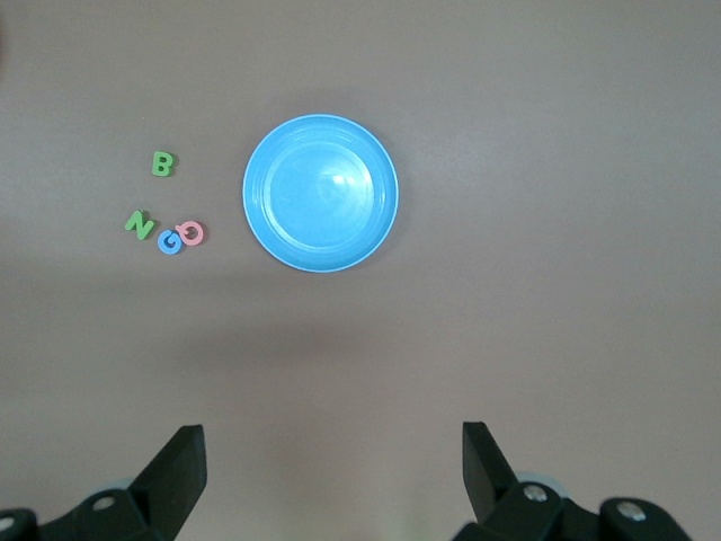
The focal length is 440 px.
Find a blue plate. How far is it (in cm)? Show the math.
Pixel: (321, 193)
Opposite edges: (321, 114), (321, 272)
Apparent size = 272 − 114 = 158 px
True size ≈ 19.8 cm
Distance = focal length × true size ÷ apparent size = 440 × 19.8 ÷ 158 = 55.1 cm
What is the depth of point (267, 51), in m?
0.550
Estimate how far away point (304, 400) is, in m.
0.618
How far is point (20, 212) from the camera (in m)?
0.588
